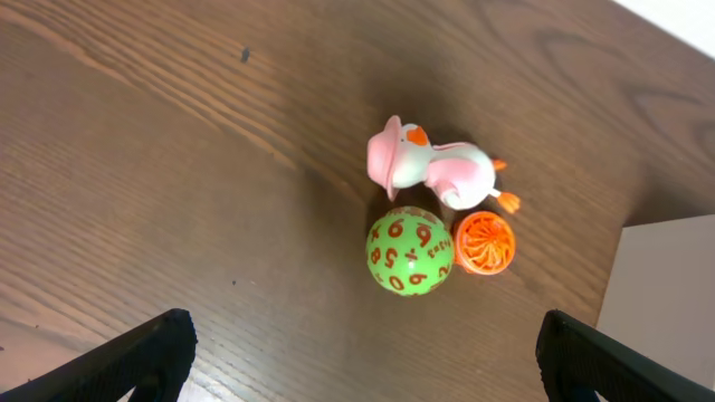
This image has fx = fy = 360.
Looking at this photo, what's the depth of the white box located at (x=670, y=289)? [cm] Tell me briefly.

The white box located at (x=670, y=289) sits 27.9cm from the camera.

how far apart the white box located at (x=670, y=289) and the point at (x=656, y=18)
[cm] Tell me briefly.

The estimated distance from the point at (x=656, y=18) to the white box located at (x=670, y=289) is 32.3cm.

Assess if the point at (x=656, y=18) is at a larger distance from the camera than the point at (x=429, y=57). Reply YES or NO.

YES.

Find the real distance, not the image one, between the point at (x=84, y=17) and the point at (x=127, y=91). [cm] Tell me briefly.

The direct distance between the point at (x=84, y=17) and the point at (x=127, y=91) works out to 7.6cm.

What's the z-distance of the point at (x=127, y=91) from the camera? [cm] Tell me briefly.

From the viewpoint of this photo, the point at (x=127, y=91) is 29.6cm away.

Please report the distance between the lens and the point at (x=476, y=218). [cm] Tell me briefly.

The distance between the lens and the point at (x=476, y=218) is 30.3cm.

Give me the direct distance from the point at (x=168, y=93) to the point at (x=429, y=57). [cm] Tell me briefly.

The vector from the point at (x=168, y=93) to the point at (x=429, y=57) has a length of 24.0cm.

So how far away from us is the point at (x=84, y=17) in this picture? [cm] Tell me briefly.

From the viewpoint of this photo, the point at (x=84, y=17) is 30.2cm away.

